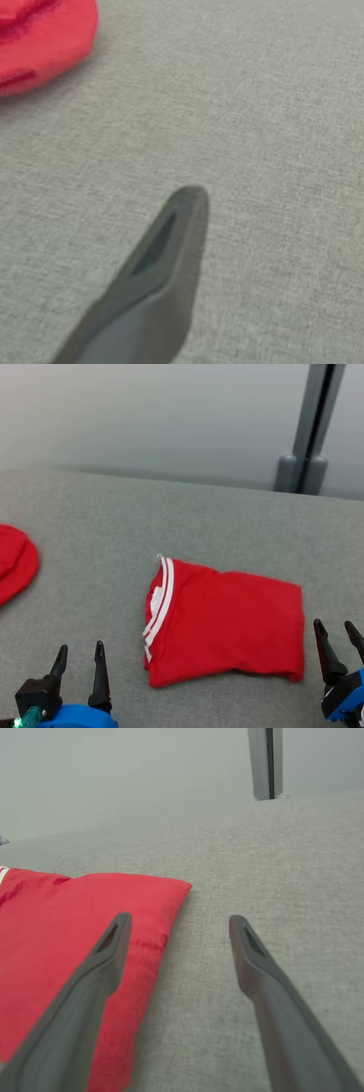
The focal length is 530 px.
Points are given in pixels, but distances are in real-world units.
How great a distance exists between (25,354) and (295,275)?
8.8 cm

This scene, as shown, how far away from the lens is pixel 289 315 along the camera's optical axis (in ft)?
0.581

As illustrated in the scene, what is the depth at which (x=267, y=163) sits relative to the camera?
0.232m

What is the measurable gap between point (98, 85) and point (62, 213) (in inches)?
3.44

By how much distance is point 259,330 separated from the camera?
17.4 centimetres

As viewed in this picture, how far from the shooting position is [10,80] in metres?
0.254

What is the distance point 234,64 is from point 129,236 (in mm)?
133

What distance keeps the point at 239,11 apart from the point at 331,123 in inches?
5.61

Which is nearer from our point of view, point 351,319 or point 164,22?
point 351,319

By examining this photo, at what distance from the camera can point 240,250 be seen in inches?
7.80

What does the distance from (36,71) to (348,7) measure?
240mm

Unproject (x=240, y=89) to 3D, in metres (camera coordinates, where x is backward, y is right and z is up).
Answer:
(-0.277, 0.030, 0.048)

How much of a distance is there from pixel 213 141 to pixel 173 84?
0.172ft

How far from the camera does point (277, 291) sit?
0.184 meters

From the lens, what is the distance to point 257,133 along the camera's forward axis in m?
0.248

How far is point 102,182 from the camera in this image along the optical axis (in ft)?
0.749

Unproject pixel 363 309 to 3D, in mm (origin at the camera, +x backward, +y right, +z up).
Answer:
(-176, 61, -44)

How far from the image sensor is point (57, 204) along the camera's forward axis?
0.221 metres

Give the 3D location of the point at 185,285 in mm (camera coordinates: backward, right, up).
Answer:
(-89, 1, -17)
